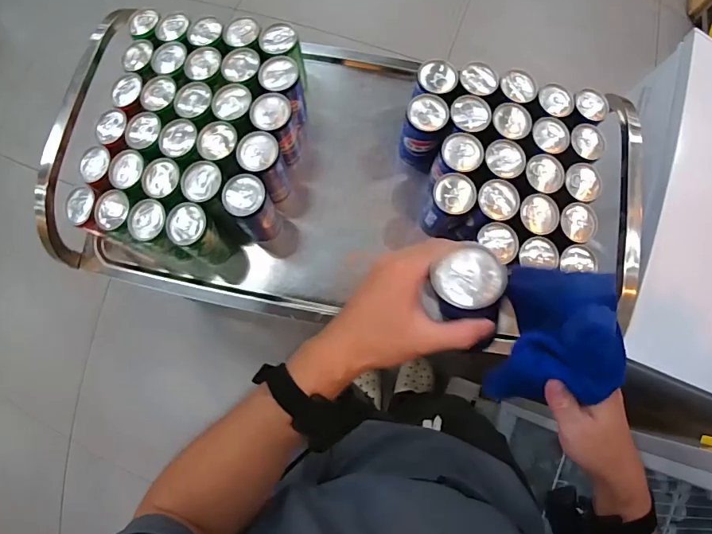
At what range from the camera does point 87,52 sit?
2.092 ft

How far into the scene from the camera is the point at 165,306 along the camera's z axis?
1513 mm

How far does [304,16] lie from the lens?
171.0 centimetres

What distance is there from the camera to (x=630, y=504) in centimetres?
33.0

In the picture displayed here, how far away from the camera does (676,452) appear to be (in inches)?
16.83

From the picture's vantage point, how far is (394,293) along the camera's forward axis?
0.386 meters

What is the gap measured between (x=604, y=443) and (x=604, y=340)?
3.36 inches

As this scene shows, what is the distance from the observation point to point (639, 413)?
106.8cm

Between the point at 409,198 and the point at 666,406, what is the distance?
84.7 cm

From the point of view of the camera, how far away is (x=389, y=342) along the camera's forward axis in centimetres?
38.4

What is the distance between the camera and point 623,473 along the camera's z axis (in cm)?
33.1

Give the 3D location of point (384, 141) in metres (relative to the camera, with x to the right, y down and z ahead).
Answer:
(0.043, -0.199, 0.764)

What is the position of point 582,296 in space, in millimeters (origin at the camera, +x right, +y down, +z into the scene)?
(164, 23, 332)

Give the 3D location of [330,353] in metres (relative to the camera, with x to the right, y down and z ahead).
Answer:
(-0.021, 0.068, 0.388)

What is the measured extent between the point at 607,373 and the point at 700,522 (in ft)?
2.166
